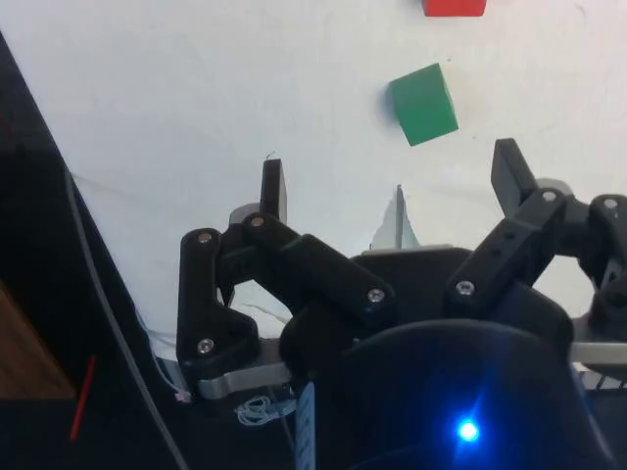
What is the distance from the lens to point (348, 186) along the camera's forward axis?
27.64 inches

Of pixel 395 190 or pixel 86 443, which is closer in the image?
pixel 395 190

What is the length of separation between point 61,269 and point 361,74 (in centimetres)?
85.8

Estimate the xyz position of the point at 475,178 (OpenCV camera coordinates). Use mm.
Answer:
(186, -78, 694)

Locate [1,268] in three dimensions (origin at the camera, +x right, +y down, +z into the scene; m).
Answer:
(-0.620, 0.046, 1.187)

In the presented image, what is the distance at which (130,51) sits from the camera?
1.889 ft

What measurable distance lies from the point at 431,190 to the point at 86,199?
1.352 ft

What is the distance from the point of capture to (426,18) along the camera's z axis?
0.549 m

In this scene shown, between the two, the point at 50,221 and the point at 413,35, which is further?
the point at 50,221

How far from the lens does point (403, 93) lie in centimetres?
57.8

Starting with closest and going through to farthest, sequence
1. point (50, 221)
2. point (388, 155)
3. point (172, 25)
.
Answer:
1. point (172, 25)
2. point (388, 155)
3. point (50, 221)

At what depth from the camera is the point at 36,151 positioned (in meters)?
1.377

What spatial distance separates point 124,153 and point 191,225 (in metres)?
0.129

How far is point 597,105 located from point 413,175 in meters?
0.200

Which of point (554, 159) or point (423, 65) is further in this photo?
point (554, 159)

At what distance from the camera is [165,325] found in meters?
0.916

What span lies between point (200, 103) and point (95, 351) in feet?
2.477

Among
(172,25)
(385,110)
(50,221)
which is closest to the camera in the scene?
(172,25)

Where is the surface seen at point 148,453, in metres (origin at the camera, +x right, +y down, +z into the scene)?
(-0.309, 0.386, 1.112)

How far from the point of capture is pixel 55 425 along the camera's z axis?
3.709 feet

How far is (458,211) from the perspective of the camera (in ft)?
2.402

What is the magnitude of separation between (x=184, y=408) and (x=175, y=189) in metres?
0.597

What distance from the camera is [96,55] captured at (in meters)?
0.578
